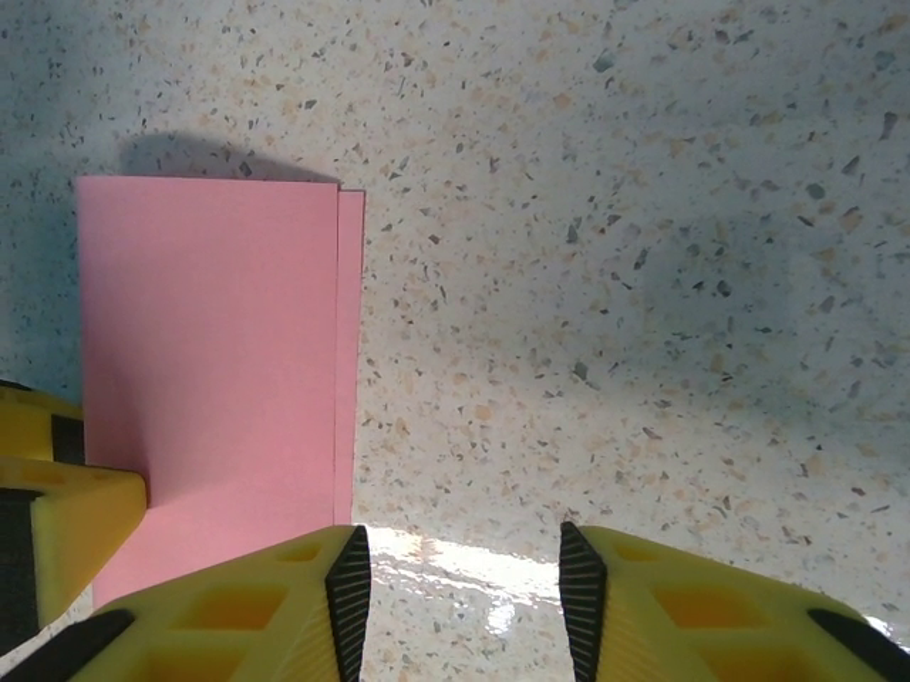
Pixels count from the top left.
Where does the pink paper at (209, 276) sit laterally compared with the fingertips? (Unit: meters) Left 0.075 m
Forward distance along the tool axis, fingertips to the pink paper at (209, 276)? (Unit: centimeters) 8.7 cm
